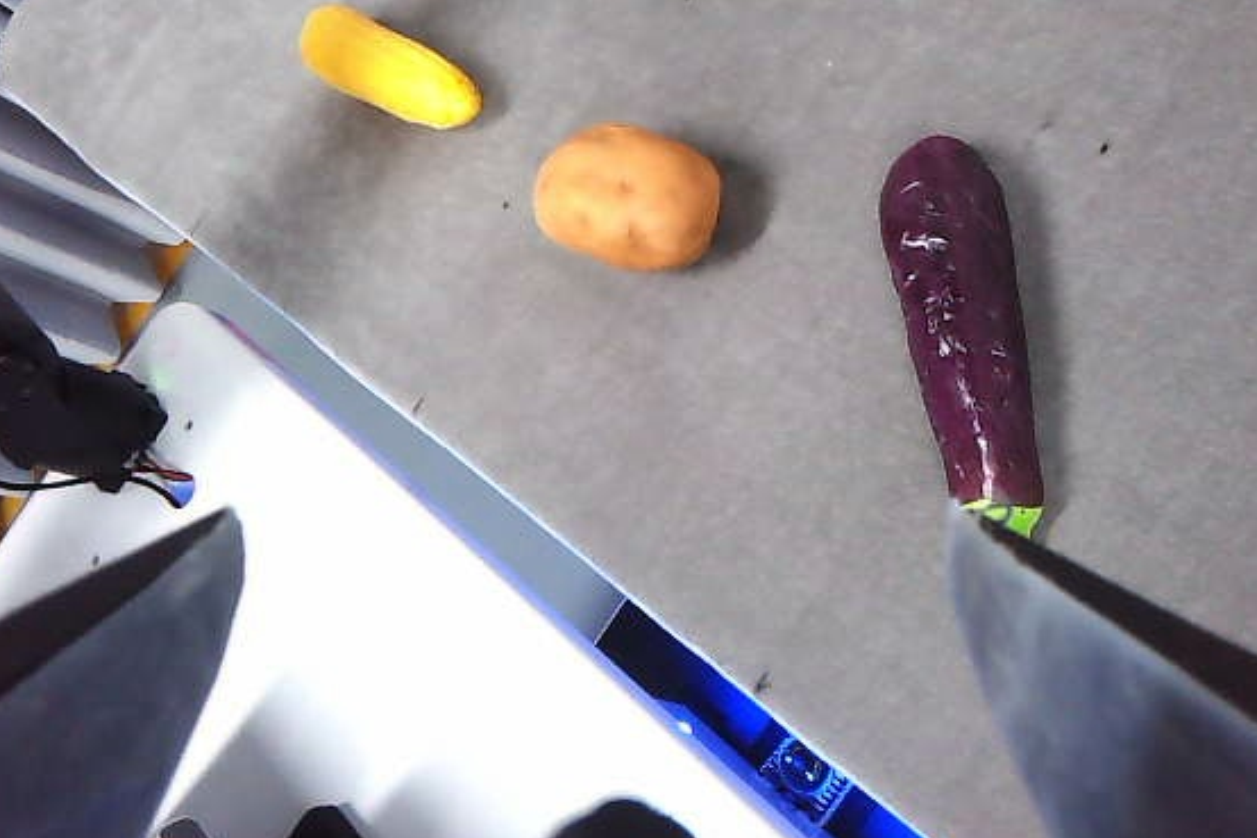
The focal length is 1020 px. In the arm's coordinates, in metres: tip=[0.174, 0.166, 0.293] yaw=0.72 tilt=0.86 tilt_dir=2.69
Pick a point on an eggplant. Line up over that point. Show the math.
Eggplant: pixel (942, 203)
Going straight down, the gripper lands at: (922, 688)
Error right in the picture: about 0.033 m
Error up in the picture: about 0.168 m
Picture right, in the arm's axes = (cos(yaw), sin(yaw)) = (cos(0.72), sin(0.72)) = (0.752, 0.659)
Picture up, in the arm's axes = (-sin(yaw), cos(yaw)) = (-0.659, 0.752)
Move = error right * picture right + error up * picture up = 0.033 * (0.752, 0.659) + 0.168 * (-0.659, 0.752) = (-0.086, 0.148) m
Target = tip + move = (0.174, 0.166) + (-0.086, 0.148) = (0.088, 0.314) m
Length of the move = sqrt((-0.086)^2 + 0.148^2) = 0.171 m
Lined up before the move (within 0.02 m)? 0.171 >= 0.02, so no
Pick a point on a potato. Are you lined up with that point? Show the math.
Potato: pixel (625, 196)
Going straight down, the gripper lands at: (922, 688)
Error right in the picture: about -0.091 m
Error up in the picture: about 0.195 m
Picture right, in the arm's axes = (cos(yaw), sin(yaw)) = (cos(0.72), sin(0.72)) = (0.752, 0.659)
Picture up, in the arm's axes = (-sin(yaw), cos(yaw)) = (-0.659, 0.752)
Move = error right * picture right + error up * picture up = -0.091 * (0.752, 0.659) + 0.195 * (-0.659, 0.752) = (-0.197, 0.087) m
Target = tip + move = (0.174, 0.166) + (-0.197, 0.087) = (-0.023, 0.253) m
Length of the move = sqrt((-0.197)^2 + 0.087^2) = 0.215 m
Lined up (within 0.02 m)? 0.215 >= 0.02, so no
